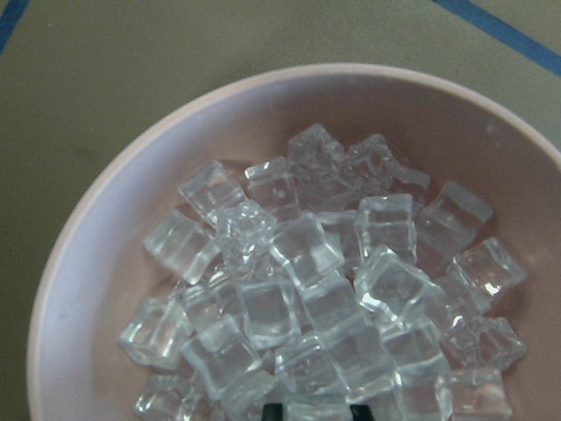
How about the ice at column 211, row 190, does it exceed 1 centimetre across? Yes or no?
yes
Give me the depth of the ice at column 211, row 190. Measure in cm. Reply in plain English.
The camera sees the ice at column 211, row 190 at a depth of 17 centimetres.
